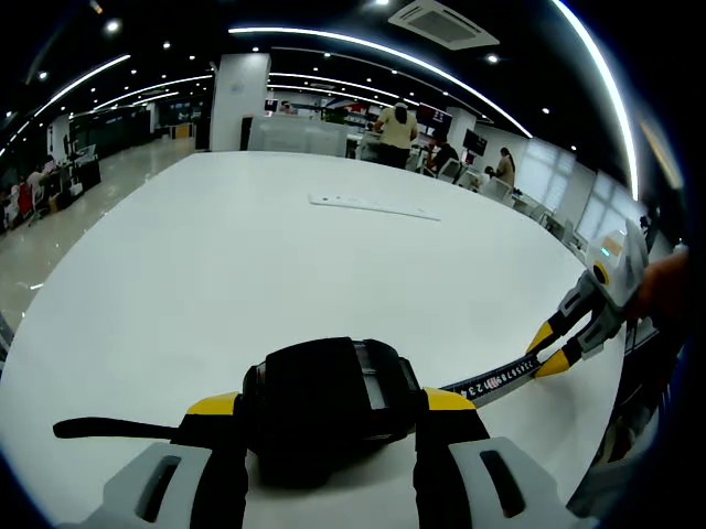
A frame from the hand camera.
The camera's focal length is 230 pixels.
What's the depth to the tape measure case at x=332, y=386? No need to be exact.
Answer:
About 72 mm.
depth from camera for the spot at pixel x=420, y=119
No need to be exact.
Answer:
About 2998 mm.
The spot at pixel x=446, y=191 is further than the spot at pixel x=472, y=368 by how much? No need to be exact.
Answer:
About 644 mm.
Checking: how far is the spot at pixel x=389, y=219 from my camera right now? No need to be exact.
Answer:
About 428 mm.
What's the range from the camera to the spot at pixel x=356, y=290? No need to be exact.
Answer:
About 249 mm.
What's the spatial distance between the spot at pixel x=246, y=347 and the tape measure case at x=332, y=386? No need to be exact.
Answer:
About 123 mm.
The spot at pixel x=260, y=269 — depth? No need to be exact.
Answer:
About 246 mm.
Estimate the distance from the camera to the spot at pixel x=246, y=347. No need to be exact.
Answer:
About 170 mm.
